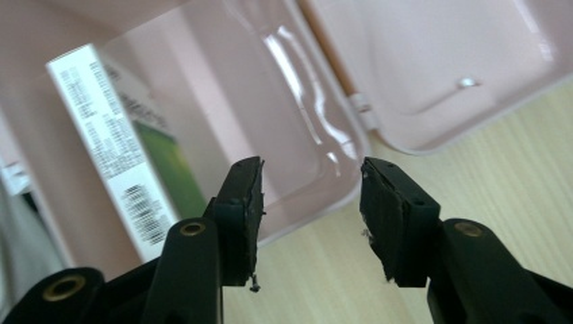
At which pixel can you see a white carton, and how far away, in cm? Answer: 115,147, 17.5 cm
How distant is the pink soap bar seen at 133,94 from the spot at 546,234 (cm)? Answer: I'd need a view that shows the pink soap bar, and this one doesn't.
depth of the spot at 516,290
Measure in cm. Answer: 5.0 cm.
